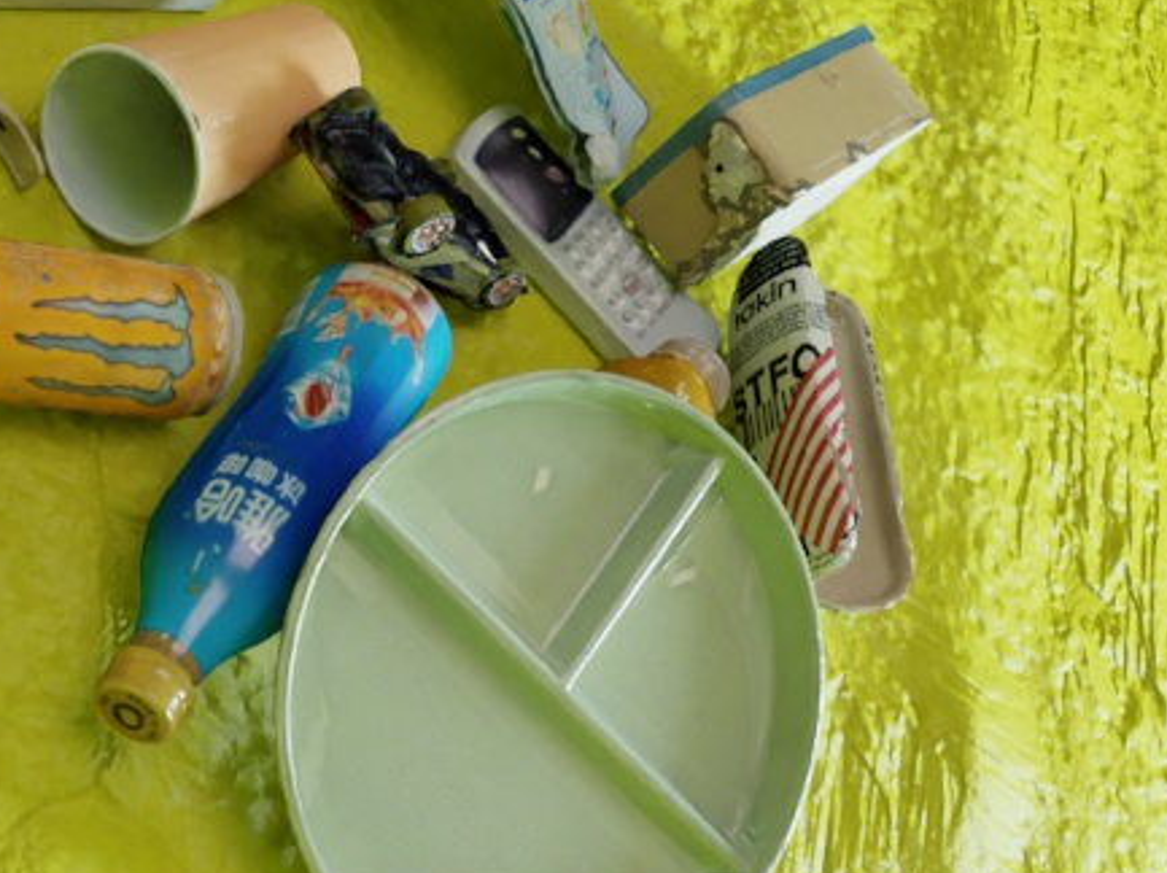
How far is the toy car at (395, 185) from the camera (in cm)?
100.1
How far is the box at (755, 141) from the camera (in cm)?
114.9
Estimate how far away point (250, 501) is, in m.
0.859
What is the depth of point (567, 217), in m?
1.084
